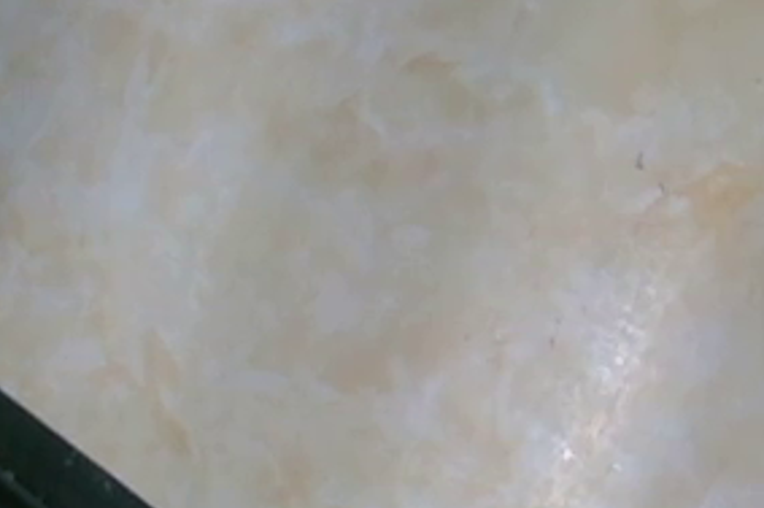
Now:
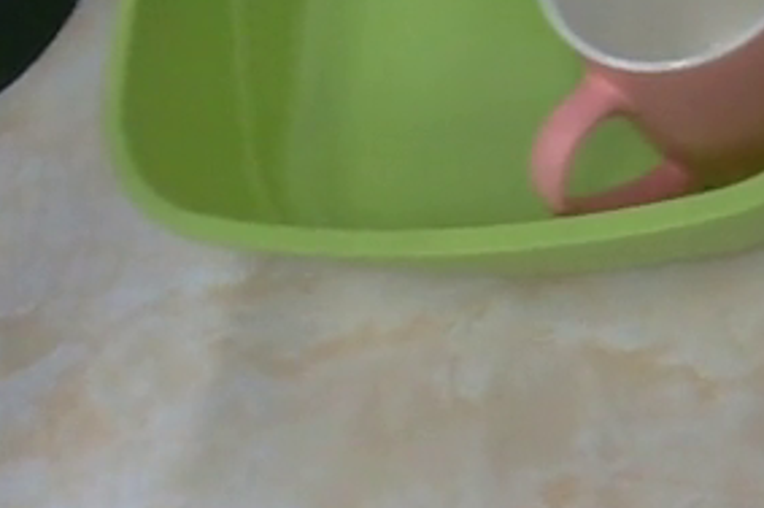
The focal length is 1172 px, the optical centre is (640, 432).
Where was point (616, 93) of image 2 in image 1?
out of view
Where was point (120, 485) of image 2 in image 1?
[367, 9]
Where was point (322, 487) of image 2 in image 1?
[595, 62]
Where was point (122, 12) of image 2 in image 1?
out of view
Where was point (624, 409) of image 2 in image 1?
out of view
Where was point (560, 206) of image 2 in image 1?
out of view
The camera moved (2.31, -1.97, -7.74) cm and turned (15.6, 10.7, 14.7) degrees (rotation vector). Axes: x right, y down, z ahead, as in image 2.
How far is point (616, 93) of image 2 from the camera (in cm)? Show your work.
In image 1: out of view, so can't triangulate
Estimated depth ~ 32.1 cm
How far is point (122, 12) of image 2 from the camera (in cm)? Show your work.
In image 1: out of view, so can't triangulate
Estimated depth ~ 40.6 cm
